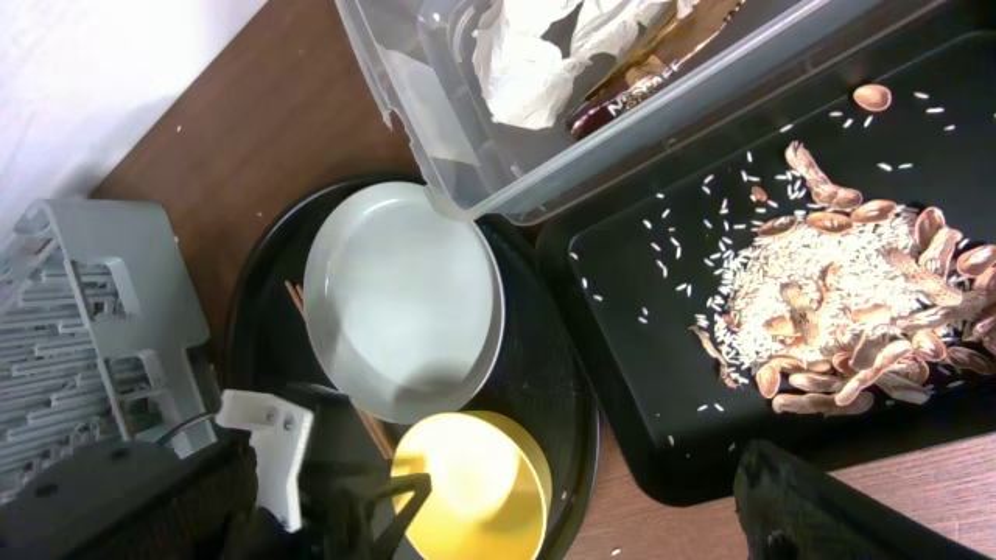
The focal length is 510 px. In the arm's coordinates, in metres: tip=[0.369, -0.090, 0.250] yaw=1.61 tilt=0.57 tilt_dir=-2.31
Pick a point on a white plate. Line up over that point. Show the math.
White plate: at (402, 280)
Where the gripper would land: (659, 319)
Gap right in the picture ≈ -0.202 m
Gap up in the picture ≈ 0.019 m
Picture right, in the arm's axes = (cos(yaw), sin(yaw)) = (cos(1.61), sin(1.61)) = (-0.039, 0.999)
Picture up, in the arm's axes = (-sin(yaw), cos(yaw)) = (-0.999, -0.039)
Move = gap right × picture right + gap up × picture up = -0.202 × (-0.039, 0.999) + 0.019 × (-0.999, -0.039) = (-0.011, -0.203) m
New position = tip + move = (0.369, -0.090) + (-0.011, -0.203) = (0.358, -0.293) m
Distance to move = √((-0.011)² + (-0.203)²) = 0.203 m
Lined up before moving (within 0.02 m)? 0.203 ≥ 0.02, so no
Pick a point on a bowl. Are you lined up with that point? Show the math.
Bowl: at (478, 521)
Where the gripper would land: (659, 319)
Gap right in the picture ≈ -0.127 m
Gap up in the picture ≈ -0.162 m
Picture right, in the arm's axes = (cos(yaw), sin(yaw)) = (cos(1.61), sin(1.61)) = (-0.039, 0.999)
Picture up, in the arm's axes = (-sin(yaw), cos(yaw)) = (-0.999, -0.039)
Move = gap right × picture right + gap up × picture up = -0.127 × (-0.039, 0.999) + (-0.162) × (-0.999, -0.039) = (0.167, -0.121) m
New position = tip + move = (0.369, -0.090) + (0.167, -0.121) = (0.536, -0.211) m
Distance to move = √(0.167² + (-0.121)²) = 0.206 m
Lined up (within 0.02 m)? 0.206 ≥ 0.02, so no
